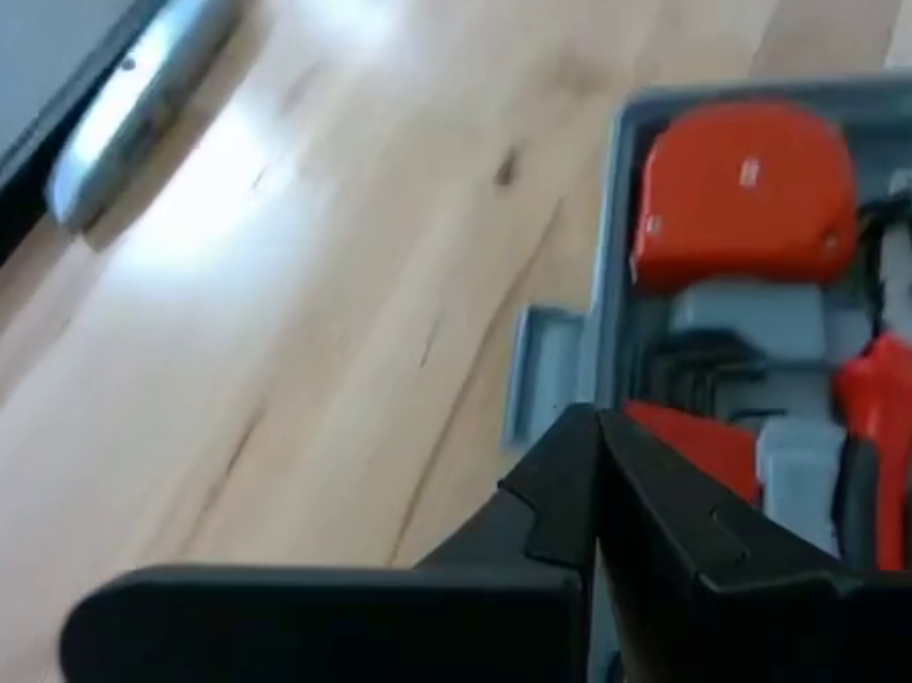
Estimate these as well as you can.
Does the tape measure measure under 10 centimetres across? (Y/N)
Y
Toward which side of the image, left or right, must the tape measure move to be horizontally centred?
left
